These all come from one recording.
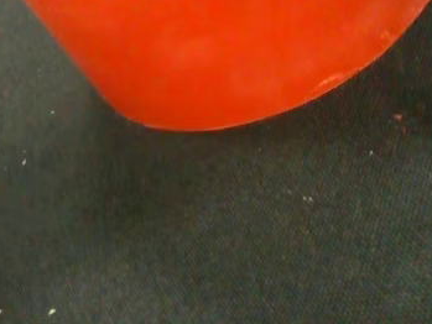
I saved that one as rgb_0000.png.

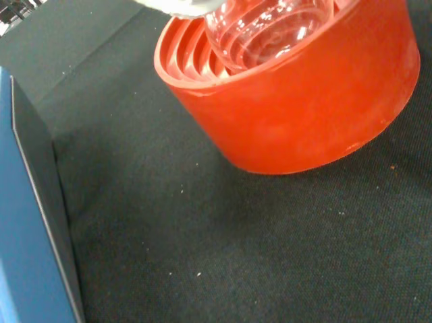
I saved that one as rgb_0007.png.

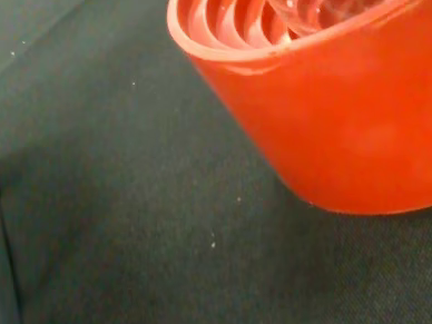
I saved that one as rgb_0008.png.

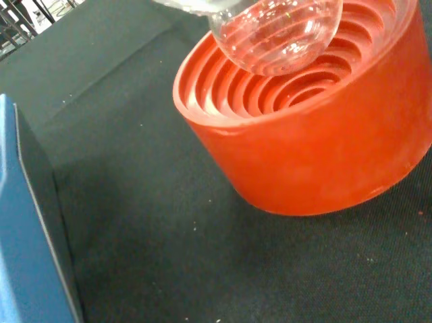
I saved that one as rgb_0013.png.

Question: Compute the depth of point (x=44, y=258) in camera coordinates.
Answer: about 147 millimeters

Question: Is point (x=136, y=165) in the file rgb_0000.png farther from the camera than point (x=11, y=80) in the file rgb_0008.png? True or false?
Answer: false

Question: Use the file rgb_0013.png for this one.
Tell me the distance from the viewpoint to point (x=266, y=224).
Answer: about 163 millimeters

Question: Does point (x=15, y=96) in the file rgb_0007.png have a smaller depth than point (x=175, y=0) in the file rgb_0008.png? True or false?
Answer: false

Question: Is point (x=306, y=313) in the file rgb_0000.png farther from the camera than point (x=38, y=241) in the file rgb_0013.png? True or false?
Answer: false

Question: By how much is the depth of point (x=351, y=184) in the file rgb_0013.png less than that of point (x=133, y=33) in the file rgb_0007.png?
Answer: 200 millimeters

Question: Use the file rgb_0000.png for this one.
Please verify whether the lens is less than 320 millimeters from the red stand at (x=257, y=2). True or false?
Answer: true

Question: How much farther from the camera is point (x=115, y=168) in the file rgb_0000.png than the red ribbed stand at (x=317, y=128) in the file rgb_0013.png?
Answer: 41 millimeters

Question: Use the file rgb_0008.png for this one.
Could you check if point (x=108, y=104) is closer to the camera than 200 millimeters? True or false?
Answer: false

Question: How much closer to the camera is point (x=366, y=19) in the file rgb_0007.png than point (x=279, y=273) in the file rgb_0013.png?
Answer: 21 millimeters

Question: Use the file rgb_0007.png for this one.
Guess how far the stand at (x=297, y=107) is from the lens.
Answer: about 134 millimeters

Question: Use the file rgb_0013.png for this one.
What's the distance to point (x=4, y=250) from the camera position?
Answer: about 129 millimeters

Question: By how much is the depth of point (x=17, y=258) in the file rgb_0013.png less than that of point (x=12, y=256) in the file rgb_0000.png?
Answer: 31 millimeters

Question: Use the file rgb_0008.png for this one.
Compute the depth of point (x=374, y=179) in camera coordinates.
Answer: about 143 millimeters

